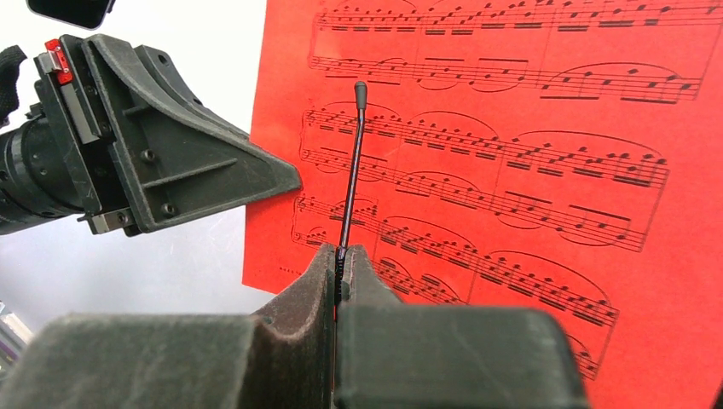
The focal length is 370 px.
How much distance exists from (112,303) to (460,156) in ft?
2.402

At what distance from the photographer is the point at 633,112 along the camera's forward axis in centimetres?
10.8

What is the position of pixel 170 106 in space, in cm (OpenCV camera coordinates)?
(-9.7, -5.1, 18.5)

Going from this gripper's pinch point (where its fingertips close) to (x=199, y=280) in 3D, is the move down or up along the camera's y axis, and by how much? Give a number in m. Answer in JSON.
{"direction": "down", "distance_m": 0.118}

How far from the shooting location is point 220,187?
0.196 meters

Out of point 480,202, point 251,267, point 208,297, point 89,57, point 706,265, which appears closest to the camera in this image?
point 706,265

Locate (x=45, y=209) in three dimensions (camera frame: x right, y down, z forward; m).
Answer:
(-0.179, 0.000, 0.207)

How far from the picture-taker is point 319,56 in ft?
0.600

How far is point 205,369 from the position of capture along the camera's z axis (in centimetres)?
3.1

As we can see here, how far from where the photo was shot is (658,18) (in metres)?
0.102

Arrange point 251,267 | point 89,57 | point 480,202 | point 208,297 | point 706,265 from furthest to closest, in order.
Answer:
1. point 208,297
2. point 251,267
3. point 89,57
4. point 480,202
5. point 706,265

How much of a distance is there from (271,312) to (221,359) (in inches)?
1.99

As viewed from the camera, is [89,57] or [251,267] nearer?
[89,57]

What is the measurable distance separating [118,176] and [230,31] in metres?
0.403

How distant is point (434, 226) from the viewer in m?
0.151

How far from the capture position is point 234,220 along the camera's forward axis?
653 mm

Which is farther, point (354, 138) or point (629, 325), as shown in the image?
point (354, 138)

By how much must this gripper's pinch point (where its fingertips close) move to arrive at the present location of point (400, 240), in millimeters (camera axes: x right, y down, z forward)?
(25, -3, 15)

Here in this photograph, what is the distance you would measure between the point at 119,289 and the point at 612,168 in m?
0.752

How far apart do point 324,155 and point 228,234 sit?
530 mm

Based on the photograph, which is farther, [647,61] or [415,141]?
[415,141]

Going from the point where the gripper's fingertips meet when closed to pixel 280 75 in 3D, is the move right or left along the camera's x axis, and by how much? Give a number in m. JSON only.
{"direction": "left", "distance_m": 0.035}

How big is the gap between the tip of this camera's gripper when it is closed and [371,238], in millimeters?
30

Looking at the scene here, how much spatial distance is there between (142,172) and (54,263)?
1.881 feet

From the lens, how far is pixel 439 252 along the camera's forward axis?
151 mm

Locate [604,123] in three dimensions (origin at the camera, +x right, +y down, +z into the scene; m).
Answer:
(0.074, -0.026, 0.112)

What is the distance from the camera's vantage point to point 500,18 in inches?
5.06
